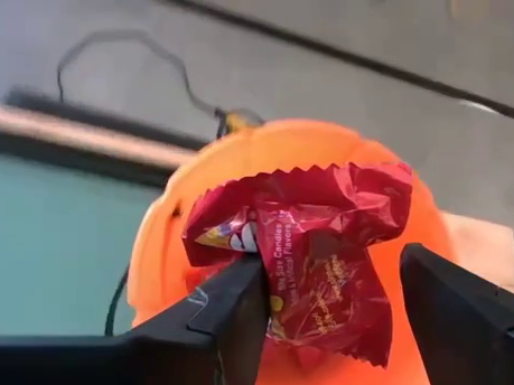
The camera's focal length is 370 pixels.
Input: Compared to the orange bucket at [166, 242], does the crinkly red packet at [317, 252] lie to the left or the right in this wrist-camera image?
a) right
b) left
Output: a
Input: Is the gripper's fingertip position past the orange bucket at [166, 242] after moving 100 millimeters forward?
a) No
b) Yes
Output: b
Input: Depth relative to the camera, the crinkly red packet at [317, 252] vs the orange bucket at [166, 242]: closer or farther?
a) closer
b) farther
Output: a
